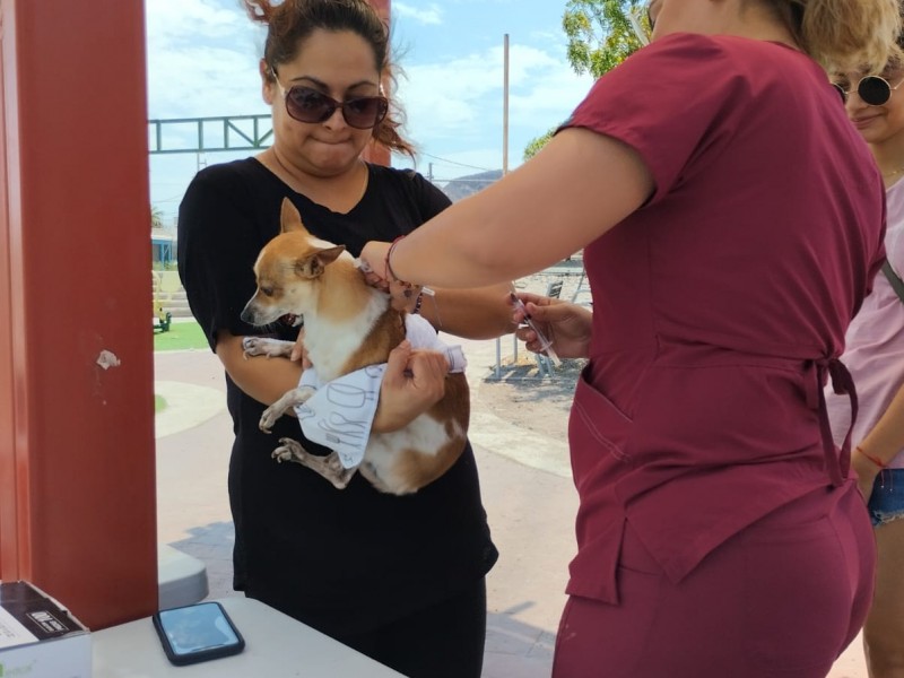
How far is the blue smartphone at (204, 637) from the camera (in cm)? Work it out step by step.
Edge pixels: (160, 641), (235, 625)
True size parallel to the image plane ≈ 11.3 cm
Size in the image = √((235 - 160)² + (641 - 625)²) = 77 px
Focal length ≈ 790 px
Distance = focal length × true size / size in the image = 790 × 11.3 / 77 = 115.9 cm
